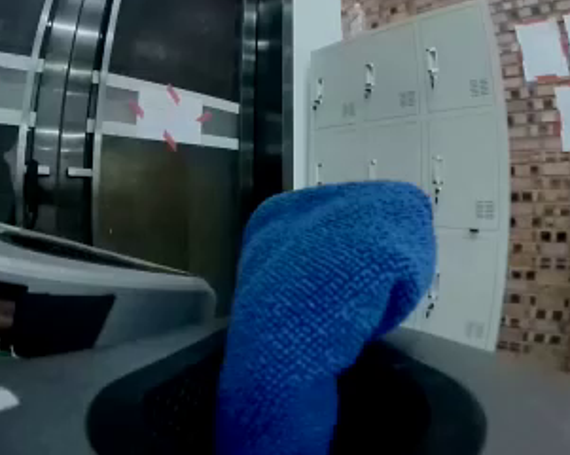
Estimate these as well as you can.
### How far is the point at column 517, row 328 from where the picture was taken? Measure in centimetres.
117.0 centimetres.

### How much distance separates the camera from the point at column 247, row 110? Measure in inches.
54.8 inches.

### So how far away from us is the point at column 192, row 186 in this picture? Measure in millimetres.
1232 millimetres.

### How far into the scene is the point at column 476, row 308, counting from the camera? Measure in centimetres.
94.8 centimetres.

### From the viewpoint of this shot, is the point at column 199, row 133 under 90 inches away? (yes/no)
Yes.

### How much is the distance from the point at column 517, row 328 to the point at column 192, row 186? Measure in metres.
1.699 metres.

